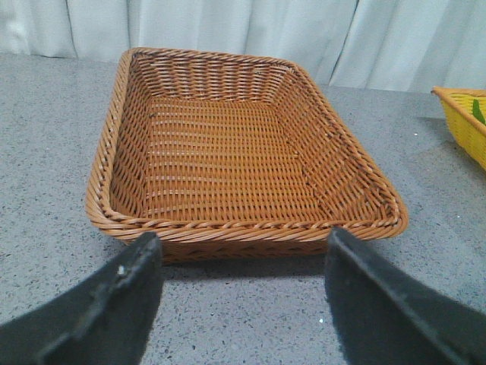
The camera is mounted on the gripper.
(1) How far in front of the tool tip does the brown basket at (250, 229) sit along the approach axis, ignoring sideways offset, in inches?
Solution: 5.0 inches
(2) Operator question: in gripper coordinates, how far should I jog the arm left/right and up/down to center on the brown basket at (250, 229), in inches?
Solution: 0.3 inches to the right, then 2.3 inches down
